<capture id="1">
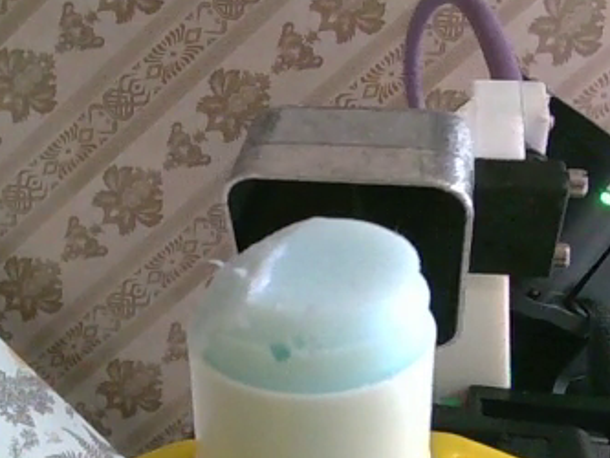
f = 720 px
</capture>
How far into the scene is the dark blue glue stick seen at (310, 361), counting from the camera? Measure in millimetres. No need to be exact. Relative to the camera, the dark blue glue stick seen at (310, 361) sits at a depth of 60 mm.
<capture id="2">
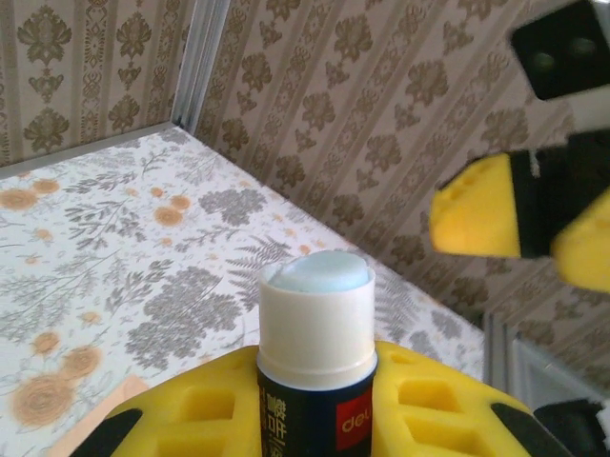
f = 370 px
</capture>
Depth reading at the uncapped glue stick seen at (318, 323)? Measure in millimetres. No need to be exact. The camera sees the uncapped glue stick seen at (318, 323) at a depth of 63 mm.
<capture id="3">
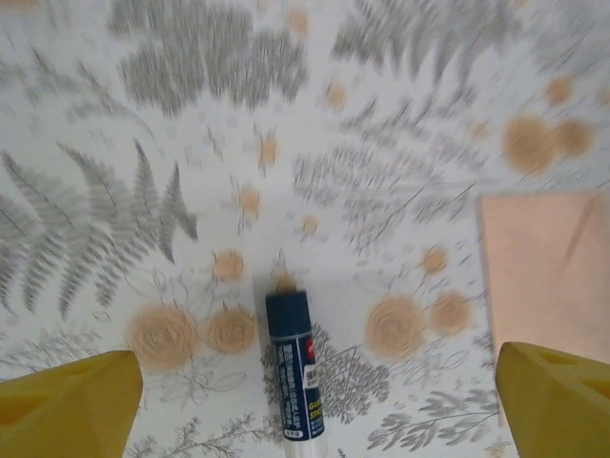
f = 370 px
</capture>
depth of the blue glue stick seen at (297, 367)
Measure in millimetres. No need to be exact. By my estimate, the blue glue stick seen at (297, 367) is 210 mm from the camera.
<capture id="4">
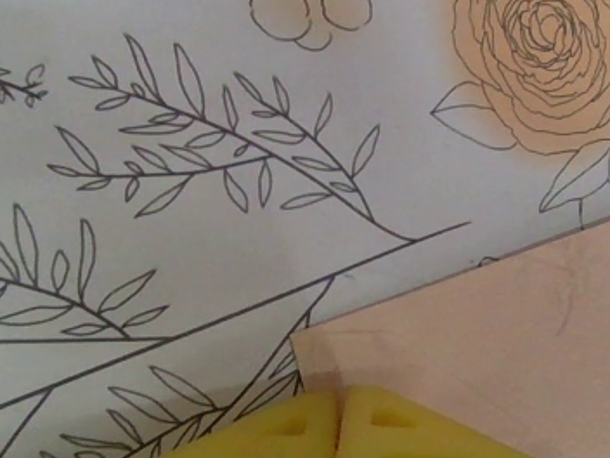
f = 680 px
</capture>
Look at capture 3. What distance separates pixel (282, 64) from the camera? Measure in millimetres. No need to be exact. The distance between the lens and pixel (282, 64) is 252 mm.
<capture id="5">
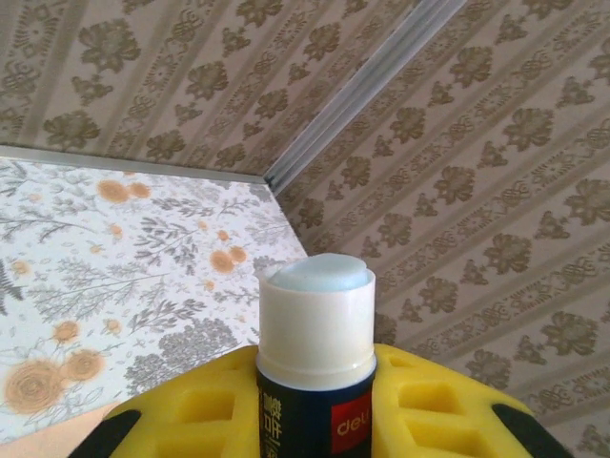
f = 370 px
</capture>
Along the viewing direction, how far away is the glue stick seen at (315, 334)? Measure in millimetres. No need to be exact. In camera coordinates, the glue stick seen at (315, 334) has a depth of 63 mm.
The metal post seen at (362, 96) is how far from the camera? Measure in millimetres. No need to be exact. The depth of the metal post seen at (362, 96) is 719 mm.
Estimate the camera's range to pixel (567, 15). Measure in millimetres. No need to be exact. The z-distance from the camera to pixel (567, 15) is 532 mm.
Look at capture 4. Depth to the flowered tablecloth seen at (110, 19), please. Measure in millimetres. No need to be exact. The photo places the flowered tablecloth seen at (110, 19) at a depth of 89 mm.
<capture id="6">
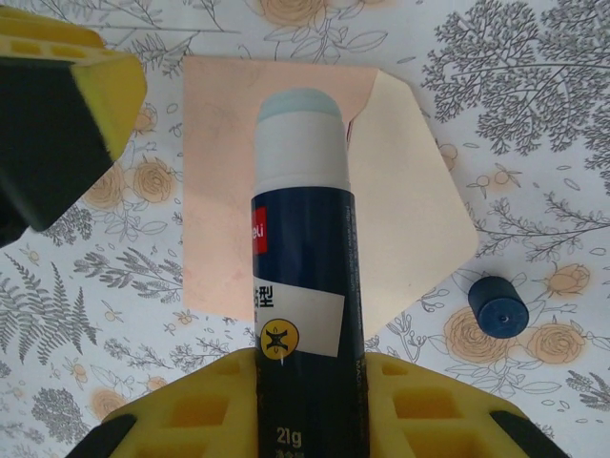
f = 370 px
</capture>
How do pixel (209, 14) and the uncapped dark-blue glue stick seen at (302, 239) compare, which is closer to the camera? From the camera's viewpoint, the closer of pixel (209, 14) and the uncapped dark-blue glue stick seen at (302, 239) is the uncapped dark-blue glue stick seen at (302, 239).
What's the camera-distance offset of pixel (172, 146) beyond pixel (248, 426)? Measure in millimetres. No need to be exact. The range offset of pixel (172, 146) beyond pixel (248, 426) is 163 mm.
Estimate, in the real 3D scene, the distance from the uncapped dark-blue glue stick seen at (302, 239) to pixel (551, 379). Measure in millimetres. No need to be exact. The uncapped dark-blue glue stick seen at (302, 239) and pixel (551, 379) are 218 mm apart.
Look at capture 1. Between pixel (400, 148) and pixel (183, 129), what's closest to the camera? The nearer to the camera, of pixel (400, 148) and pixel (183, 129), is pixel (400, 148).
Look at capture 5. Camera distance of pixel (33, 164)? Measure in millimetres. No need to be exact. The depth at pixel (33, 164) is 454 mm.
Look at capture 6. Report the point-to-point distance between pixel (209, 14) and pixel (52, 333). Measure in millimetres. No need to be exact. The direct distance between pixel (209, 14) and pixel (52, 333) works out to 271 mm.
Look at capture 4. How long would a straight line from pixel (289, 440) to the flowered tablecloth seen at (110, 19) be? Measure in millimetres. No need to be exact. From pixel (289, 440) to the flowered tablecloth seen at (110, 19) it is 58 mm.
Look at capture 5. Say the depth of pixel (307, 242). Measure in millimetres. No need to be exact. By my estimate, pixel (307, 242) is 820 mm from the camera.
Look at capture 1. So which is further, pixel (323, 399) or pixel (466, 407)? Between pixel (323, 399) and pixel (466, 407), the one lying at greater depth is pixel (466, 407).
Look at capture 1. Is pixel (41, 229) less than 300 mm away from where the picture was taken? No.
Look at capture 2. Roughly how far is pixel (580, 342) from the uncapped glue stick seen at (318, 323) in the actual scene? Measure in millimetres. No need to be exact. Pixel (580, 342) and the uncapped glue stick seen at (318, 323) sit about 791 mm from each other.
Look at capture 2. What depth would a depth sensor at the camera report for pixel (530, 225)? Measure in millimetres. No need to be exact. The estimated depth of pixel (530, 225) from the camera is 202 mm.
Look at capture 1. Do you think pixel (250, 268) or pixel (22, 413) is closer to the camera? Pixel (250, 268) and pixel (22, 413) differ in depth, and the closer of them is pixel (250, 268).
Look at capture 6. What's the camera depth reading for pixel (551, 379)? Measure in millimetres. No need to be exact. Relative to the camera, pixel (551, 379) sits at a depth of 215 mm.
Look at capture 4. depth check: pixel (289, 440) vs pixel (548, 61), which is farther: Between pixel (289, 440) and pixel (548, 61), the object deeper in the scene is pixel (548, 61).
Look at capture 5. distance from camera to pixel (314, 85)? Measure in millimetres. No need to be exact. The camera's distance to pixel (314, 85) comes out to 672 mm.
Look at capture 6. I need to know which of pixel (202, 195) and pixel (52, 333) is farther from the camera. Comparing pixel (52, 333) and pixel (202, 195), the more distant object is pixel (52, 333).
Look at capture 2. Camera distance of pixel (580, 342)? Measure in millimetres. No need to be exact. Pixel (580, 342) sits 659 mm from the camera.
